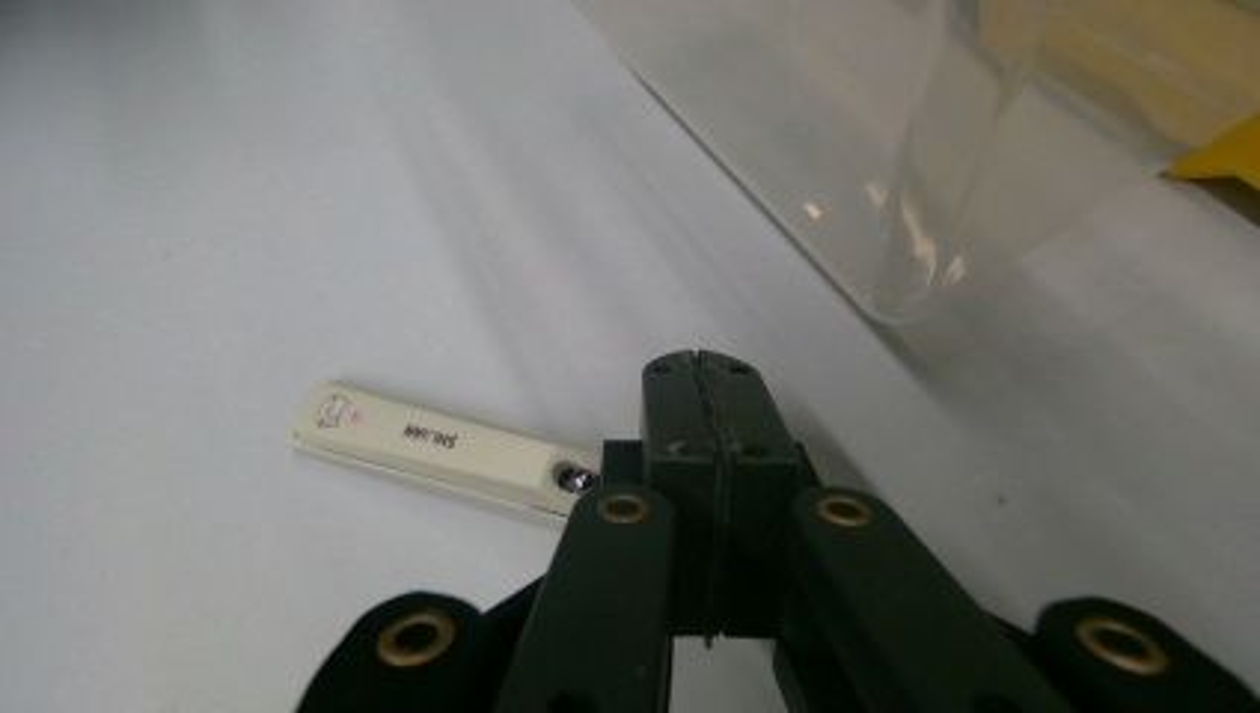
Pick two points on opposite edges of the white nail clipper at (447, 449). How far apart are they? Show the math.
Physical span ≈ 1.2 cm
Edge pixels: (437, 485), (456, 419)
Apparent span = √((456 - 437)² + (485 - 419)²) = 69 px
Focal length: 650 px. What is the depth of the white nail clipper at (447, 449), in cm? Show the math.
Depth = focal length · physical span / apparent span = 650 · 1.2 / 69 = 11.3 cm
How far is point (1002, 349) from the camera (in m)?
0.12
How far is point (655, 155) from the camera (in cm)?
15.3
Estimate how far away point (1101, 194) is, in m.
0.13
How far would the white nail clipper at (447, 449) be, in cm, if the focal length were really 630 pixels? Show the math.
Depth = focal length · physical span / apparent span = 630 · 1.2 / 69 = 11.0 cm
